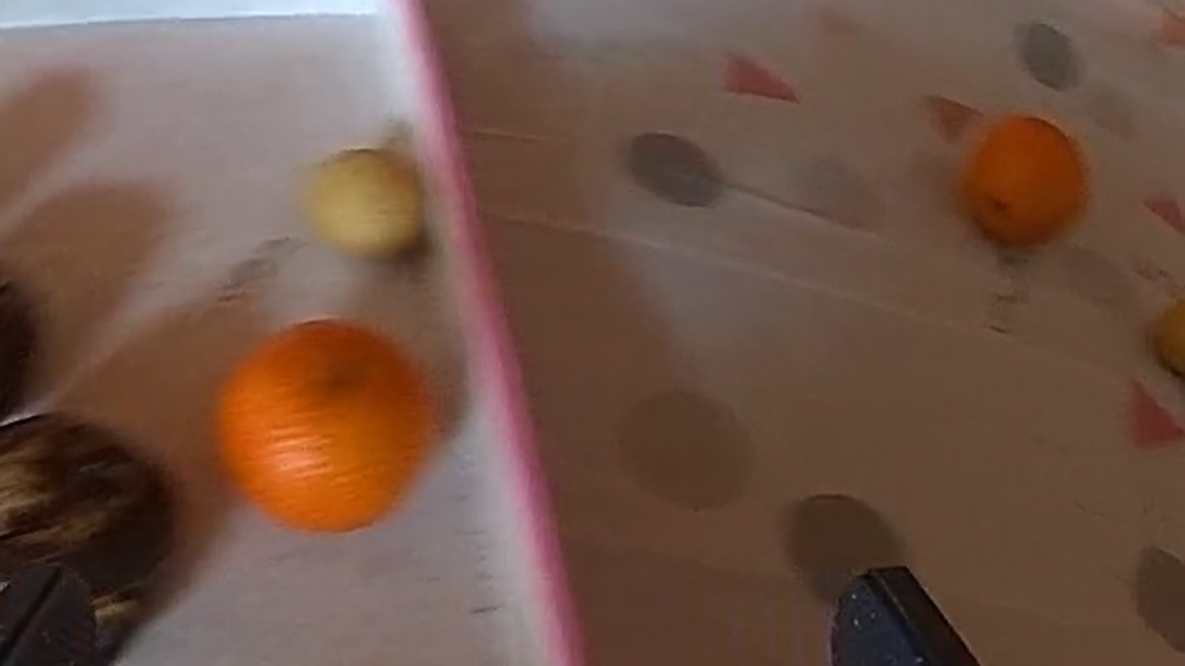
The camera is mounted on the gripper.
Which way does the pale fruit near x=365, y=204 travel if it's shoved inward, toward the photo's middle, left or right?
right
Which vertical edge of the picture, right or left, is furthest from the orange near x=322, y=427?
right
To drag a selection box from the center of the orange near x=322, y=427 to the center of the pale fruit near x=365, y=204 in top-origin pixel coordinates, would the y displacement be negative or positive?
negative
